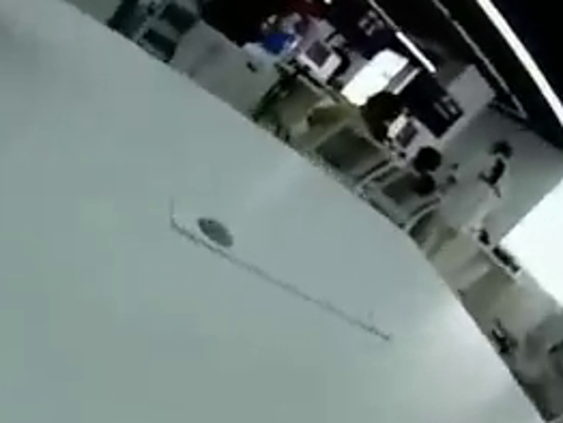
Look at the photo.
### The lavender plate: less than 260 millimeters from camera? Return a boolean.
Not found

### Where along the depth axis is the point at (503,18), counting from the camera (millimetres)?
About 3824 millimeters

